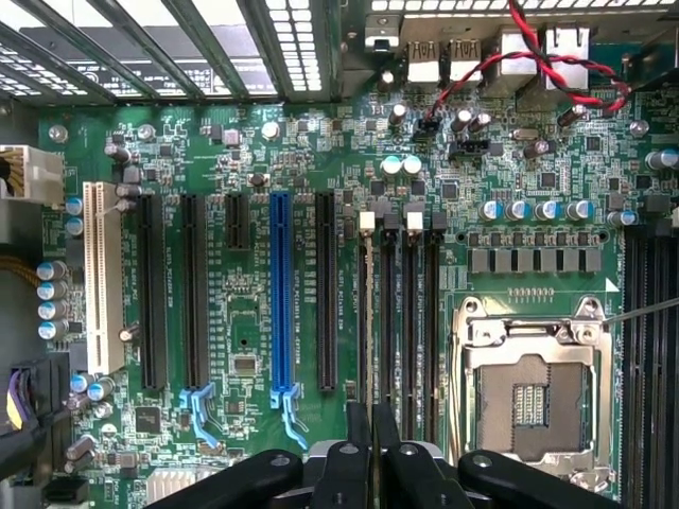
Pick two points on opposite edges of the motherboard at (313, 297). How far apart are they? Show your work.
Real size ≈ 26.6 cm
Endpoints: (66, 302), (623, 291)
Apparent size = √((623 − 66)² + (302 − 291)²) = 557 px
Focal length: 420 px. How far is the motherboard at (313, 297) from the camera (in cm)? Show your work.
Depth = focal length × real size / apparent size = 420 × 26.6 / 557 = 20.1 cm
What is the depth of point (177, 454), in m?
0.202
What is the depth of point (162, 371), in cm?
19.8
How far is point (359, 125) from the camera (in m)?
0.196
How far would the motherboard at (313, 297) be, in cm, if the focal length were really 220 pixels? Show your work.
Depth = focal length × real size / apparent size = 220 × 26.6 / 557 = 10.5 cm
